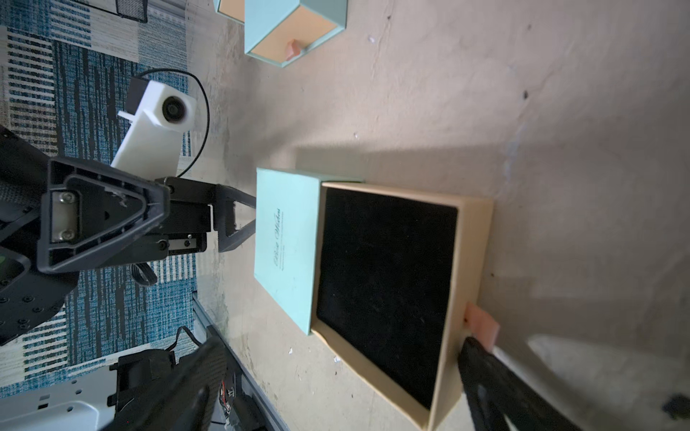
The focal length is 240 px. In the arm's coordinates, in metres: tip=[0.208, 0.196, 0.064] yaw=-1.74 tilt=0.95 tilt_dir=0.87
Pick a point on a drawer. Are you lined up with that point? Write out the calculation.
Drawer: pixel (470, 260)
Where the gripper would land if lowered straight down: (390, 328)
Offset right in the image ≈ 0.033 m
Offset up in the image ≈ 0.035 m
Image right, in the arm's axes = (cos(yaw), sin(yaw)) = (cos(-1.74), sin(-1.74)) = (-0.168, -0.986)
Image up, in the arm's axes = (-sin(yaw), cos(yaw)) = (0.986, -0.168)
Move = offset right × image right + offset up × image up = 0.033 × (-0.168, -0.986) + 0.035 × (0.986, -0.168) = (0.029, -0.038) m
New position = tip + move = (0.208, 0.196) + (0.029, -0.038) = (0.237, 0.158) m
Distance to move = √(0.029² + (-0.038)²) = 0.048 m
Lined up (within 0.02 m)? 0.048 ≥ 0.02, so no
